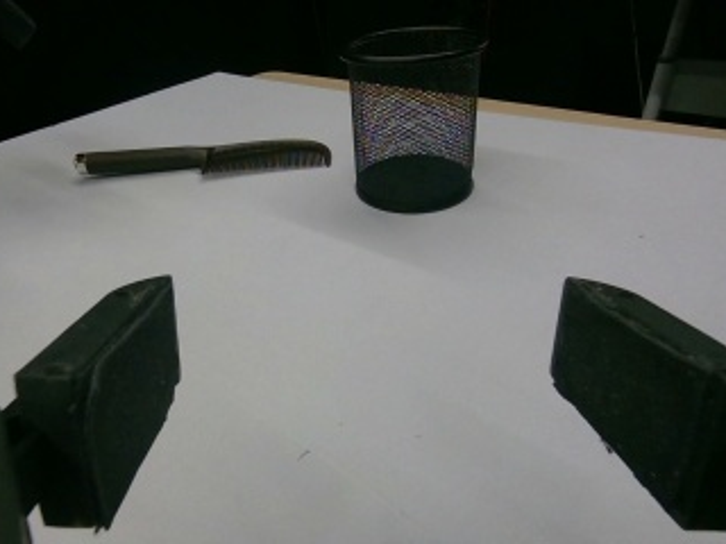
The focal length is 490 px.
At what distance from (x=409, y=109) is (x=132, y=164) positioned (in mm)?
250

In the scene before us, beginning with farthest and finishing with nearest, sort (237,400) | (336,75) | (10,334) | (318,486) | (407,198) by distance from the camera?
(336,75) > (407,198) > (10,334) > (237,400) > (318,486)

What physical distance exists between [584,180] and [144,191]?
0.329 metres

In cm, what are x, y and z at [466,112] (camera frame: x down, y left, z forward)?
(-9.6, -6.2, 30.2)

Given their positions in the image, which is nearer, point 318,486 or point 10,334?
point 318,486

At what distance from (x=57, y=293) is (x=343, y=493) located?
21.1 centimetres

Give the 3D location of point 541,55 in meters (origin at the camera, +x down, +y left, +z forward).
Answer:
(-0.761, -0.620, 1.774)

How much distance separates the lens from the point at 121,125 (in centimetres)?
51.8

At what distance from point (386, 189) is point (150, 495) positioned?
0.729ft

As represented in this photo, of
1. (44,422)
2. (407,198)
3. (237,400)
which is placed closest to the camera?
(44,422)

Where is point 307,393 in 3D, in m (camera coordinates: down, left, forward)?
(0.052, 0.024, 0.211)

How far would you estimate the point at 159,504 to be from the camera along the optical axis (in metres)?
0.171

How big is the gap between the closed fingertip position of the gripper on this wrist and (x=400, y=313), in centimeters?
13.9

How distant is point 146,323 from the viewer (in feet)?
0.256

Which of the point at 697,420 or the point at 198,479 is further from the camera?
the point at 198,479

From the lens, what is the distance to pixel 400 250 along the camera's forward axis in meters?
0.294

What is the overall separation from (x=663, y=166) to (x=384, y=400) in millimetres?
283

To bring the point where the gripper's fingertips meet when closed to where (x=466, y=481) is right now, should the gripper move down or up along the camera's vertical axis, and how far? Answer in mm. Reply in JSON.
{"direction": "down", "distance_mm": 67}

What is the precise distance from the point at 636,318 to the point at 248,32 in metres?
1.691

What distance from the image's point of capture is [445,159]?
311 millimetres

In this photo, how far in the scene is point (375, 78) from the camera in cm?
28.2

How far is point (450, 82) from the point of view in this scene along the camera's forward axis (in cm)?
28.2

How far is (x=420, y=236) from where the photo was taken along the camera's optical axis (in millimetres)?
305

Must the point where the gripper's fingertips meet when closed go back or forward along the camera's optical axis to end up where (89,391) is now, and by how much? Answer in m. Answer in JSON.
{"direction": "back", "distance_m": 0.052}

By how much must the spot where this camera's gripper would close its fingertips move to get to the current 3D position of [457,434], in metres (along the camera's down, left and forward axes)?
(0.056, -0.036, 0.079)

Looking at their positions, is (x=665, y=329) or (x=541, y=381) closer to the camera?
(x=665, y=329)

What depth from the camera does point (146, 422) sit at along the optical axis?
0.079 m
